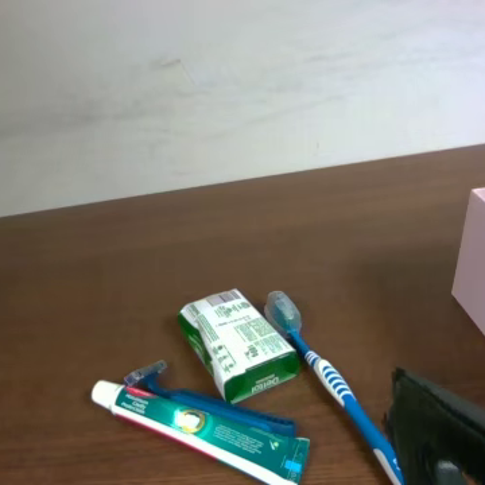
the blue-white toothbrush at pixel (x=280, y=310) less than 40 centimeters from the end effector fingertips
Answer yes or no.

Yes.

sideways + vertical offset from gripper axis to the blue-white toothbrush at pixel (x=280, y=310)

Right by 7.8 centimeters and down by 12.6 centimeters.

